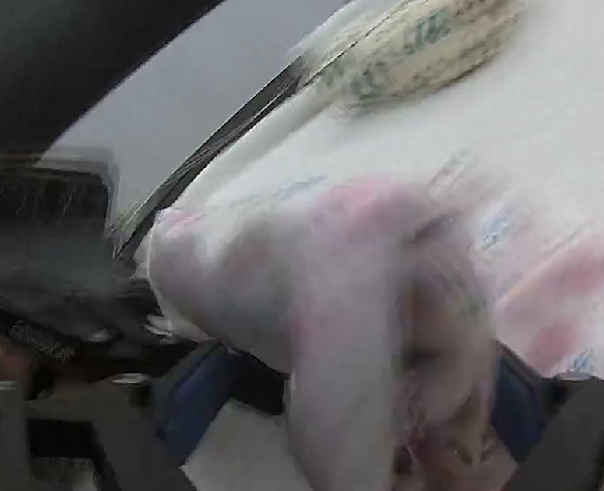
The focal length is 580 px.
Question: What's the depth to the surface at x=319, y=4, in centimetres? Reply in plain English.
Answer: The surface at x=319, y=4 is at a depth of 291.8 cm.

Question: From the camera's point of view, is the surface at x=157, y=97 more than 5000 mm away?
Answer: no

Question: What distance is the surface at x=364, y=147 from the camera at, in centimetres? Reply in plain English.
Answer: The surface at x=364, y=147 appears at a camera distance of 39.3 cm.

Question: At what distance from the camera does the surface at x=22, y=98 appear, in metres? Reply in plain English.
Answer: In camera coordinates, the surface at x=22, y=98 has a depth of 2.463 m.

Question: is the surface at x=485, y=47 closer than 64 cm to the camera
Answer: yes

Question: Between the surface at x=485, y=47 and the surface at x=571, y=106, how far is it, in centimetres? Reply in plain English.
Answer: The distance of the surface at x=571, y=106 from the surface at x=485, y=47 is about 15.8 cm.

